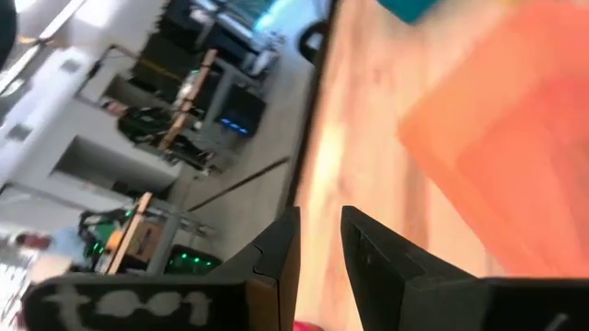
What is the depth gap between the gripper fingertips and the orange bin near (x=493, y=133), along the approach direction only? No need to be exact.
0.15 metres
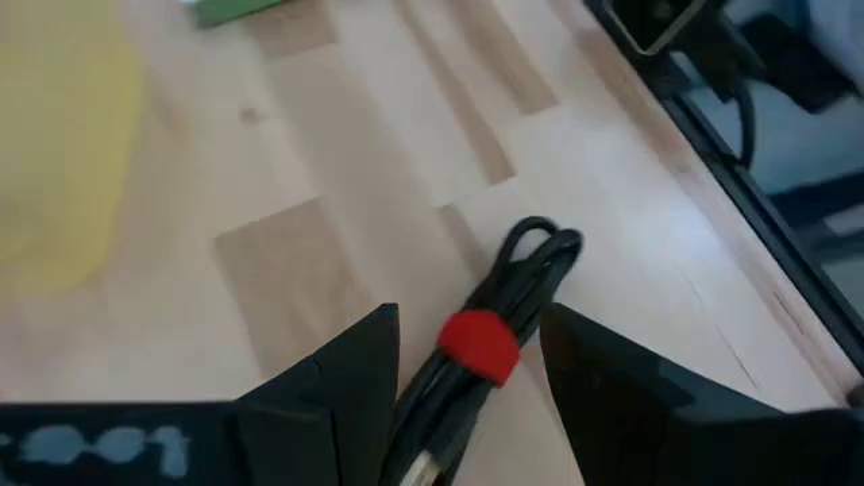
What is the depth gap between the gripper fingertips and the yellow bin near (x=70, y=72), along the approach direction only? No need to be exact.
0.10 metres
